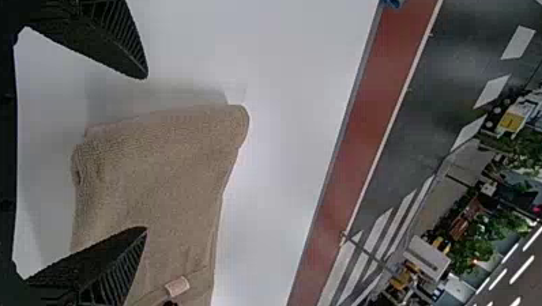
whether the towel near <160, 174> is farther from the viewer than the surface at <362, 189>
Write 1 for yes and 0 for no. 0
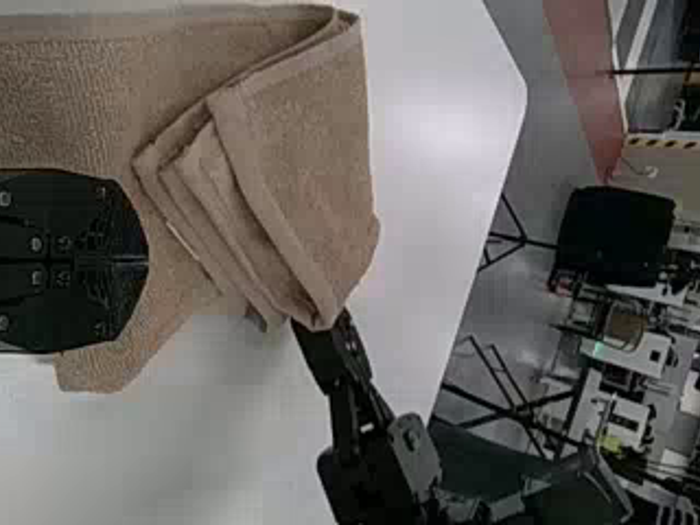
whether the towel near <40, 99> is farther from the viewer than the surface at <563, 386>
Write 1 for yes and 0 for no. 0
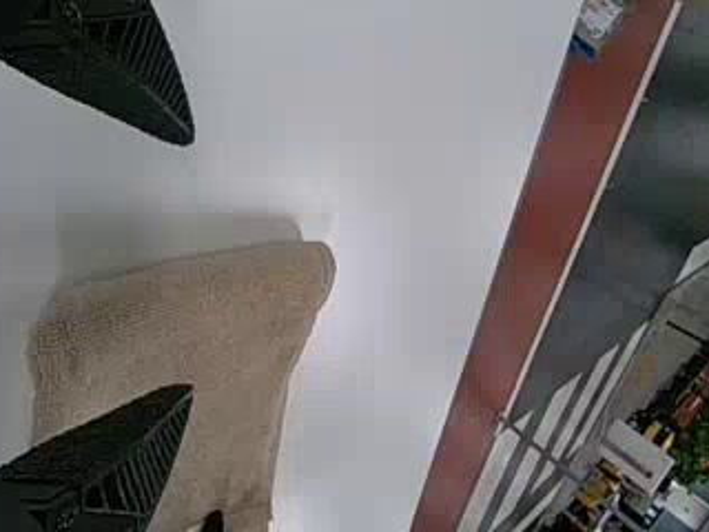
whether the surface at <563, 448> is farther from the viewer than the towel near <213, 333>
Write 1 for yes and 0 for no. 1
